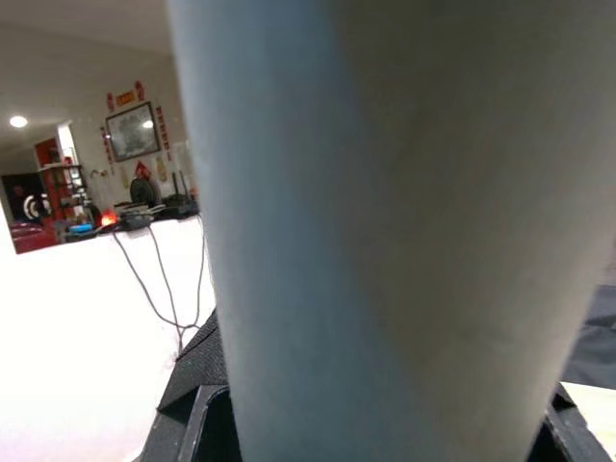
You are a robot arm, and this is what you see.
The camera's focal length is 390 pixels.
Operator: i need the depth for the spot at column 327, row 64
(in cm) Return JSON.
Robot: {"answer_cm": 4}
Operator: i need the depth for the spot at column 460, row 140
(in cm) Return JSON.
Robot: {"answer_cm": 5}
Operator: i need the depth for the spot at column 418, row 405
(in cm) Return JSON.
Robot: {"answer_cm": 6}
